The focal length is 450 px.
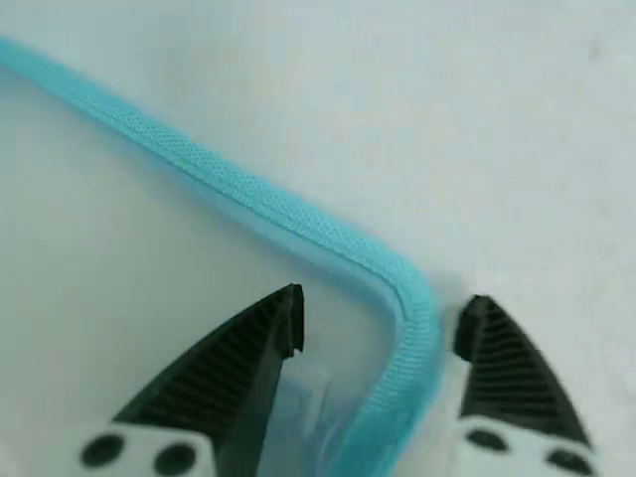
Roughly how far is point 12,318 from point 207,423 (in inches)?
5.42

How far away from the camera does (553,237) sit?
12.5cm

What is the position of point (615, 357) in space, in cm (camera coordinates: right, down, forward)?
(7.9, 3.2, 12.3)

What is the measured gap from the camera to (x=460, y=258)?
13.2 centimetres

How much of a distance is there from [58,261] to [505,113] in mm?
165

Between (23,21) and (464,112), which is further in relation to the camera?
(23,21)

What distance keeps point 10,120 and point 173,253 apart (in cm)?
9.1

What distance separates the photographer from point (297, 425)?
0.480 feet

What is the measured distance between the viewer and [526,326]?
130mm

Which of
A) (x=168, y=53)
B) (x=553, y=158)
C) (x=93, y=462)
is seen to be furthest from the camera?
(x=168, y=53)

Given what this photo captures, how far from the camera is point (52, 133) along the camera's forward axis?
7.02 inches

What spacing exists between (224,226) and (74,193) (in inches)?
2.59

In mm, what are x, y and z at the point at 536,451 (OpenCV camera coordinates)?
(34, 34, 73)

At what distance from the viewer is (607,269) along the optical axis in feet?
0.400

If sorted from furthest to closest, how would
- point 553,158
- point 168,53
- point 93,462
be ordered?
1. point 168,53
2. point 553,158
3. point 93,462

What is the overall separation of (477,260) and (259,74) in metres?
0.095

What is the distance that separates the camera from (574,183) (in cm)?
12.4

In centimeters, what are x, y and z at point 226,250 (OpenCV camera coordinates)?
(-3.6, 0.4, 15.6)

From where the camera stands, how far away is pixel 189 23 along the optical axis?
16.3cm

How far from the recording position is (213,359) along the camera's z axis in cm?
10.0

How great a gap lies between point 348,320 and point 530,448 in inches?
2.97

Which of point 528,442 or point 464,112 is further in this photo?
point 464,112
